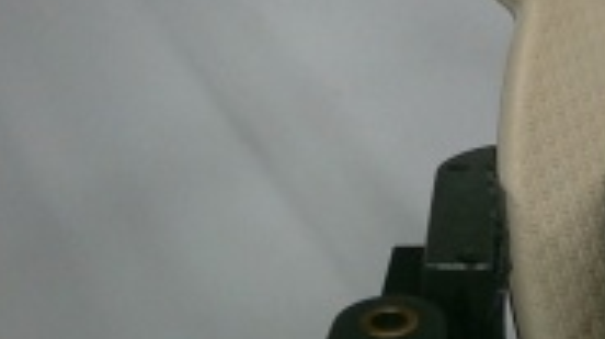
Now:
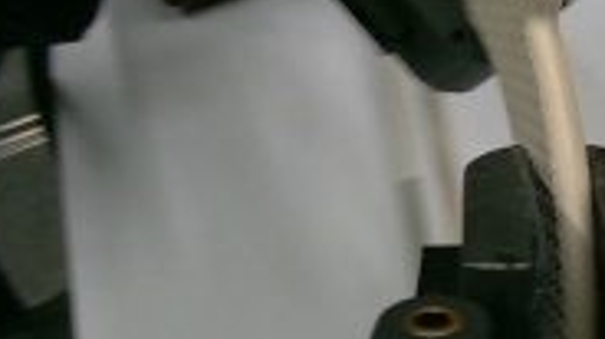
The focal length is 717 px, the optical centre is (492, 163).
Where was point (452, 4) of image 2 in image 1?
moved
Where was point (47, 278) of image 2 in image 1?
out of view
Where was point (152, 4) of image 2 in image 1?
out of view
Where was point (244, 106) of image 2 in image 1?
out of view
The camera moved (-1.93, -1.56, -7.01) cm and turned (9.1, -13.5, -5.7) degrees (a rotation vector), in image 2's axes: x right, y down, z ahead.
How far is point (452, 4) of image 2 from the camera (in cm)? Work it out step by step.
Match in image 1: it moved, so can't triangulate
Depth by eye ≈ 14.5 cm
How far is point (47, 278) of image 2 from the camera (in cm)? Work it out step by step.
Match in image 1: out of view, so can't triangulate
Depth by eye ≈ 109.4 cm
